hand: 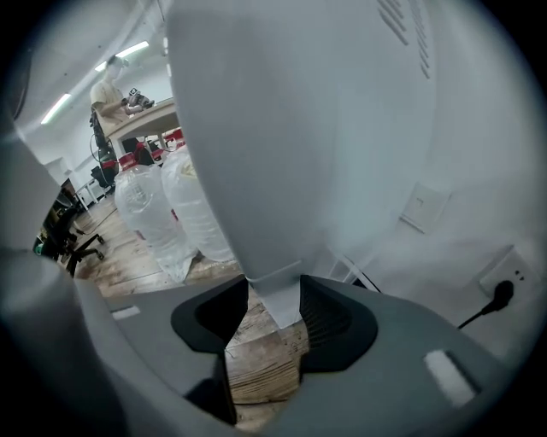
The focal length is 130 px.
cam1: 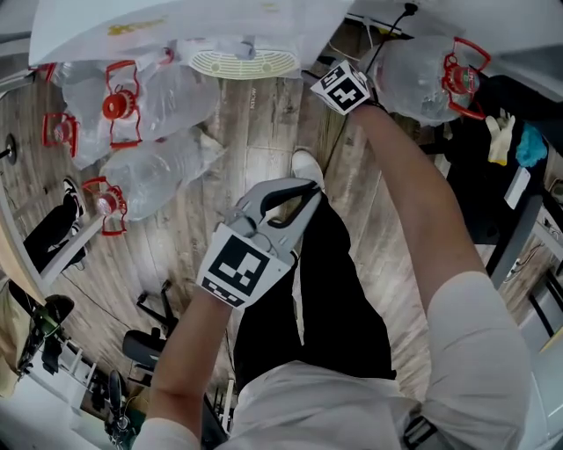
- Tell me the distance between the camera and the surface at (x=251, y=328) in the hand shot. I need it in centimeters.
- 31.8 centimeters
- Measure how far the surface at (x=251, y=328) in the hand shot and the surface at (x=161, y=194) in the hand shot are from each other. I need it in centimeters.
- 54.9 centimeters
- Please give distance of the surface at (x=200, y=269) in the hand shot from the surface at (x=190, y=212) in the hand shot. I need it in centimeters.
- 27.8 centimeters
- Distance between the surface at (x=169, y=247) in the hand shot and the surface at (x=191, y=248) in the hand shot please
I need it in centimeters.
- 9.6 centimeters
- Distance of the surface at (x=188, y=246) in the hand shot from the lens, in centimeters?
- 52.6 centimeters
